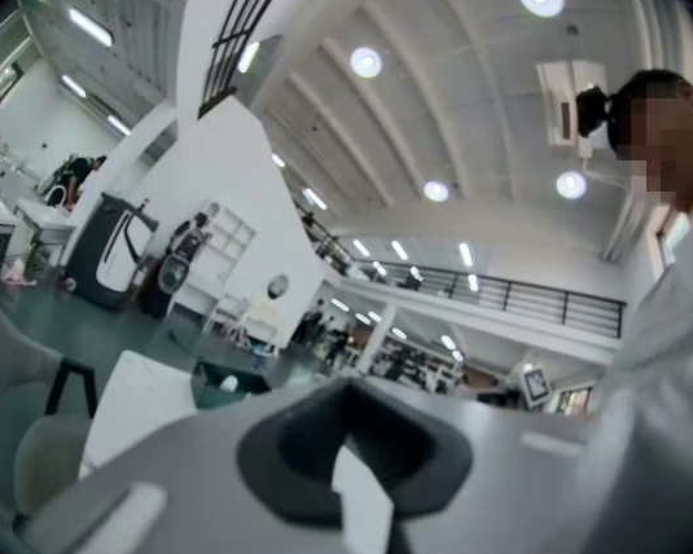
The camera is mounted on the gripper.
What's the range from the camera to the surface at (394, 373), in feet? Round it. Answer in a sentence.
=> I'd say 8 ft.
Depth-wise, which is further back, the box located at (227, 382) or the surface at (473, 161)? Answer in a sentence.
=> It would be the surface at (473, 161).
How far off is the surface at (441, 254) from whoever took this picture, in feet? Round it. Answer in a sentence.
=> The surface at (441, 254) sits about 23 ft away.
Distance between the surface at (411, 298) and the box located at (227, 382) please
[feet] Round it. Tell me briefly.
=> Just about 15 ft.
